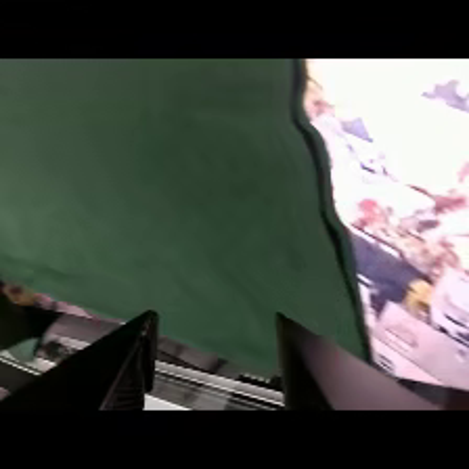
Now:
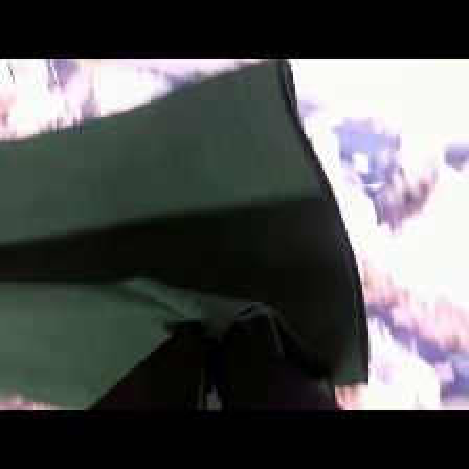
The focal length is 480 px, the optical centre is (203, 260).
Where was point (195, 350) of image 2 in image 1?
on the gripper
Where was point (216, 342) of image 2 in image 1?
on the gripper
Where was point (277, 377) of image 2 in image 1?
on the gripper
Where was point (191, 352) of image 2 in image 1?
on the gripper
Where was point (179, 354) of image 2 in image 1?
on the gripper
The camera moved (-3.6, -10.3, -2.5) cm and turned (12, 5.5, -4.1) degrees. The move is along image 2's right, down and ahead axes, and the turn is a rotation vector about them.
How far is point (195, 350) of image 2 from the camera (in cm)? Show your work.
Same point in image 1: it moves with the camera, so can't triangulate
Depth by eye ≈ 12.9 cm
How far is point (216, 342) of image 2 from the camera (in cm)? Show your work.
Same point in image 1: it moves with the camera, so can't triangulate
Depth by eye ≈ 14.7 cm
